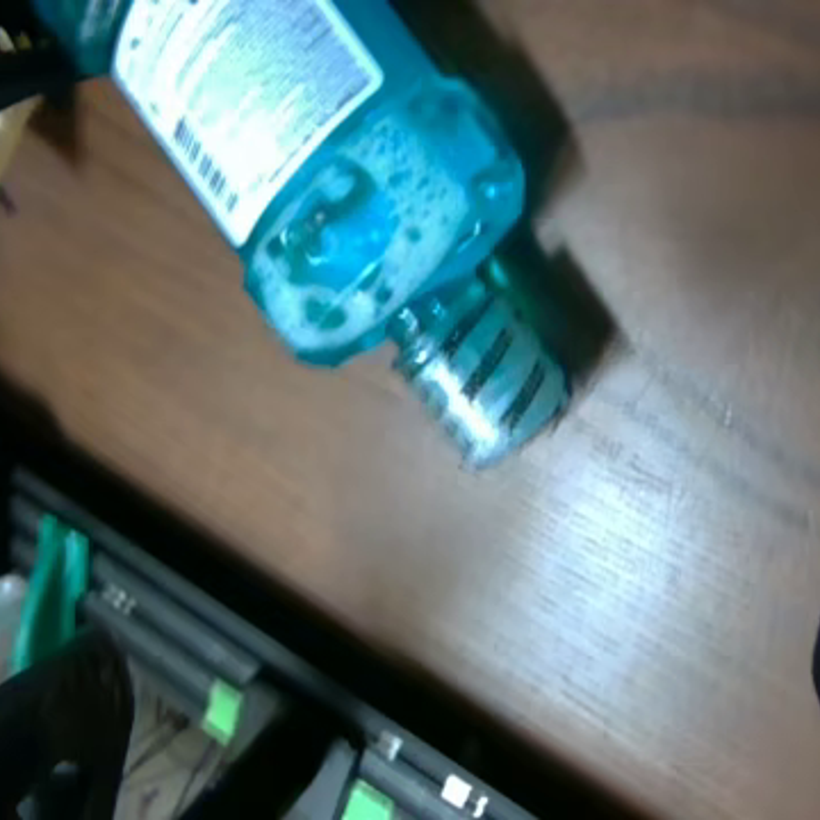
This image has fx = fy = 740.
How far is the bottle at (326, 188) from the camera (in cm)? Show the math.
Real size ≈ 6.5 cm
Endpoints: (237, 254), (466, 85)
Apparent size = √((466 - 237)² + (254 - 85)²) = 285 px
Distance from the camera = focal length · real size / apparent size = 740 · 6.5 / 285 = 16.9 cm
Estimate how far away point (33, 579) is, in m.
0.28
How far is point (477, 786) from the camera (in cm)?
22.3
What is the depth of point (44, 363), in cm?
28.5
